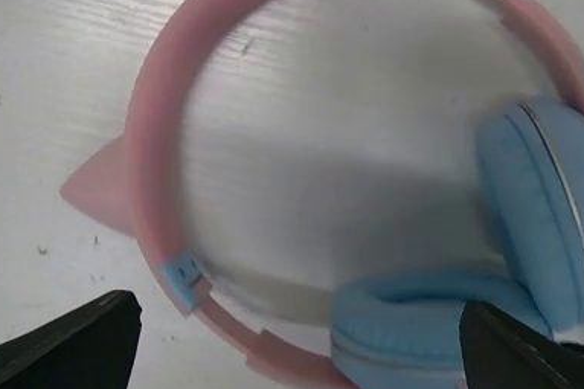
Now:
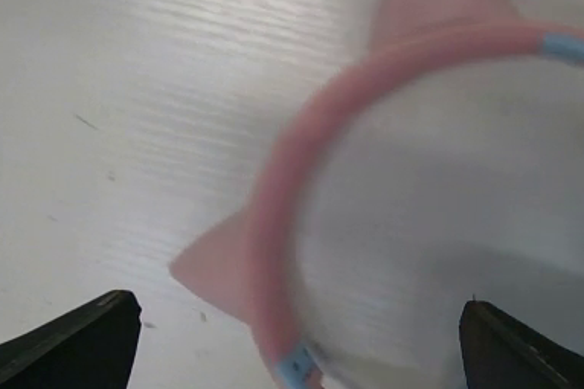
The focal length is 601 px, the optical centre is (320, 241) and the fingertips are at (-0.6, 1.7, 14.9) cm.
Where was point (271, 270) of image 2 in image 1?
[155, 183]
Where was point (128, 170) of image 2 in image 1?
[15, 94]
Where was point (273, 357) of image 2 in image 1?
[160, 265]
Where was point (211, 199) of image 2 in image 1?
[94, 120]
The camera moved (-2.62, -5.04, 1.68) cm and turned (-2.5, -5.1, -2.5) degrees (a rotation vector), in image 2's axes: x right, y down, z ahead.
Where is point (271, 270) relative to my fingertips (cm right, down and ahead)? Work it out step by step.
Match in image 1: (155, 183)
Lens distortion: small
Corrected for the turn = (155, 183) rotated by (2.5, 5.1, 2.5) degrees = (214, 152)
Shift in y = 152 - 270 = -118 px
Pixels from centre = 152 - 241 = -89 px
Depth = (focal length * move down - pixels from centre * move ahead) / shift = (601 * (-5.04) - (-89) * 1.68) / (-118) = (-3029.04 - (-149.52)) / (-118) = -2879.52 / (-118) = 24.4 cm
Right of the camera = (x - centre x) * depth / focal length = (271 - 320) * 24.4 / 601 = -2.0 cm
Down from the camera = (y - centre y) * depth / focal length = (270 - 241) * 24.4 / 601 = 1.2 cm
Offset = (right, down, depth) - fingertips = (-2.0, 1.2, 24.4) - (-0.6, 1.7, 14.9) = (-1.4, -0.5, 9.5) cm
Would the fingertips close on that exact spot? no
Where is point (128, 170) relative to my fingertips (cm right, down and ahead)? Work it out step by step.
Match in image 1: (15, 94)
Lens distortion: small
Corrected for the turn = (15, 94) rotated by (2.5, 5.1, 2.5) degrees = (83, 61)
Shift in y = 61 - 170 = -109 px
Pixels from centre = 61 - 241 = -180 px
Depth = (focal length * move down - pixels from centre * move ahead) / shift = (601 * (-5.04) - (-180) * 1.68) / (-109) = (-3029.04 - (-302.4)) / (-109) = -2726.64 / (-109) = 25.0 cm
Right of the camera = (x - centre x) * depth / focal length = (128 - 320) * 25.0 / 601 = -8.0 cm
Down from the camera = (y - centre y) * depth / focal length = (170 - 241) * 25.0 / 601 = -3.0 cm
Offset = (right, down, depth) - fingertips = (-8.0, -3.0, 25.0) - (-0.6, 1.7, 14.9) = (-7.4, -4.7, 10.1) cm
Would the fingertips close on that exact spot? no
